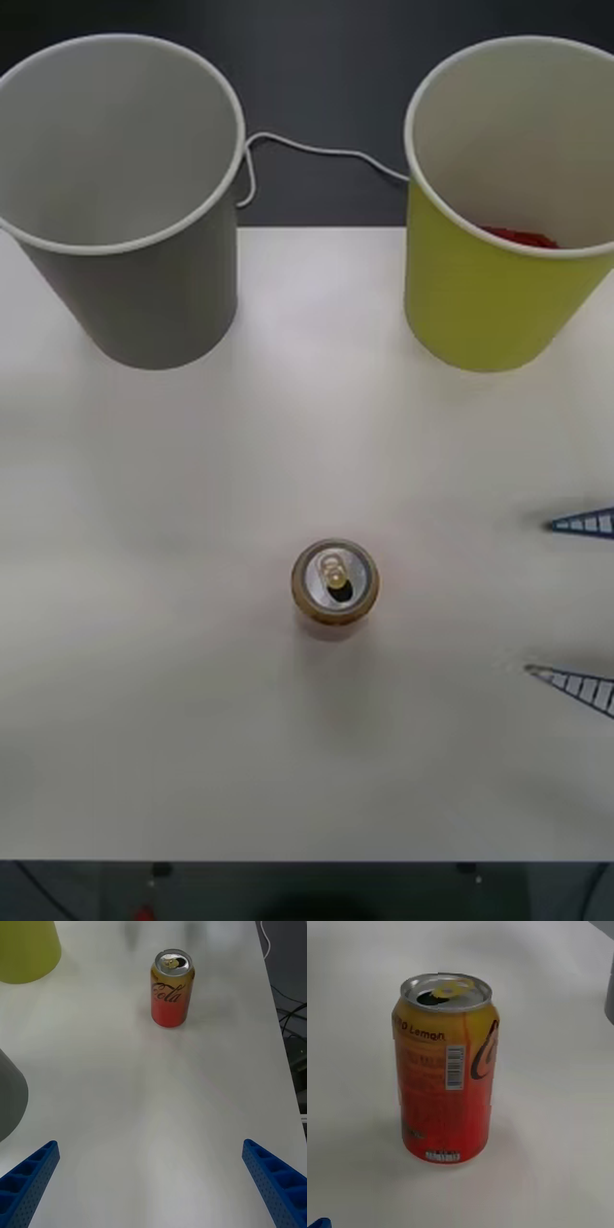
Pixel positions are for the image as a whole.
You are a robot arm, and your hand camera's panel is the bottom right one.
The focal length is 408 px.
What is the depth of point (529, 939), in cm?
74.0
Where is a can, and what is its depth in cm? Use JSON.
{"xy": [446, 1073], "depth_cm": 24.1}
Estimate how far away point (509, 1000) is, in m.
0.529
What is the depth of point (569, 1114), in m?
0.355
